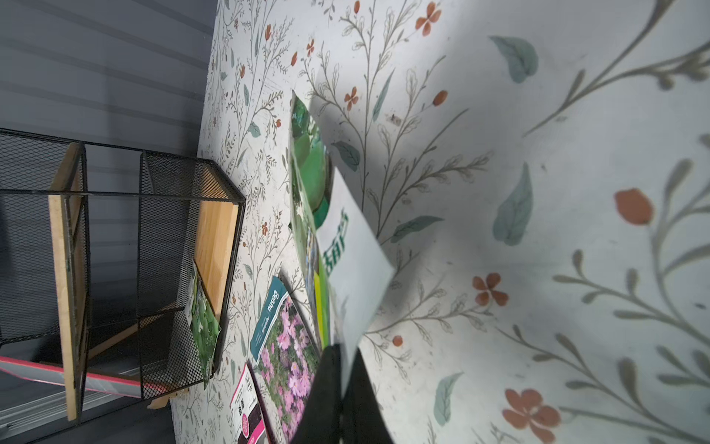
the spot at pixel (464, 18) distance to camera (cm) = 12.1
the spot at pixel (556, 409) distance from lens (cm) = 9.6
the spot at pixel (184, 80) camera depth (cm) = 47.6
the spot at pixel (413, 267) range from camera (cm) = 14.2
